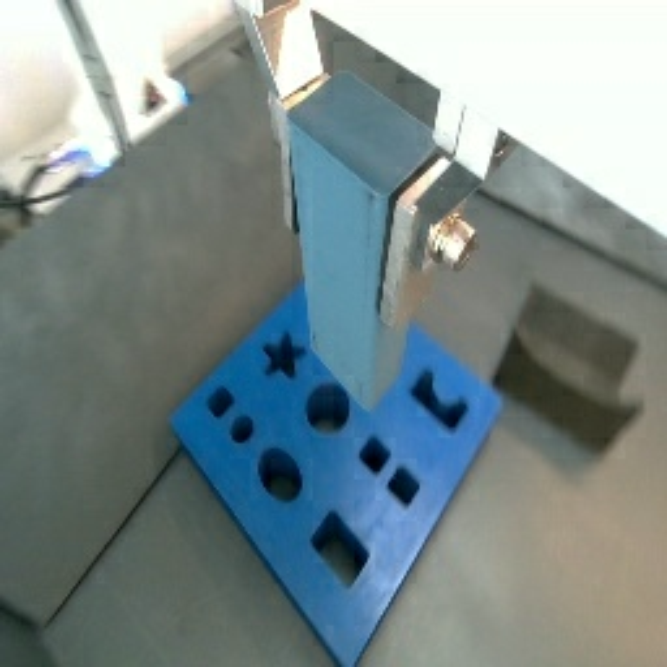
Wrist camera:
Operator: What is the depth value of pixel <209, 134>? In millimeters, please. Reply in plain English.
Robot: In this image, the depth of pixel <209, 134> is roughly 453 mm.
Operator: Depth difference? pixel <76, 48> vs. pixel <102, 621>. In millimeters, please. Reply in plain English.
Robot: The additional distance from the camera to pixel <76, 48>, beyond pixel <102, 621>, is 106 mm.
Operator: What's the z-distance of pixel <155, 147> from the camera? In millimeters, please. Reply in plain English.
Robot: Seen from the camera, pixel <155, 147> lies at a depth of 416 mm.
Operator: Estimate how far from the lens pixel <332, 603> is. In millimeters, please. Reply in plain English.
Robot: The estimated depth of pixel <332, 603> from the camera is 312 mm.
